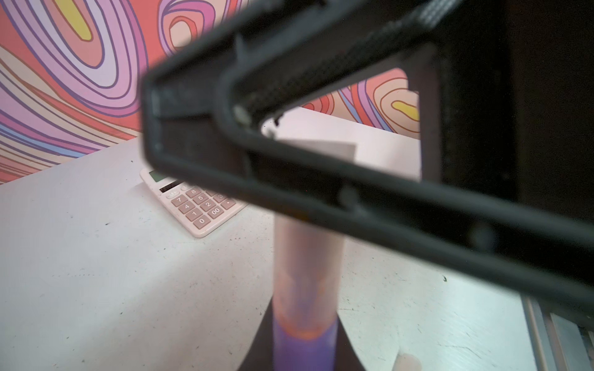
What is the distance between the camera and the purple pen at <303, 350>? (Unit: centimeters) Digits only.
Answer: 6.0
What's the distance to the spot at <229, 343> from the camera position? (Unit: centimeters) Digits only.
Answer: 19.0
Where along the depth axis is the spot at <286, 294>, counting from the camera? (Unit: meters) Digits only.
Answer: 0.061
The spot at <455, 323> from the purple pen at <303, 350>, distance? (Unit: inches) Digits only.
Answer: 9.3
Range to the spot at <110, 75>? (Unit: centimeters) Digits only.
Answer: 43.6
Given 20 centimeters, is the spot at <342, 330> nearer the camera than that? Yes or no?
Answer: yes
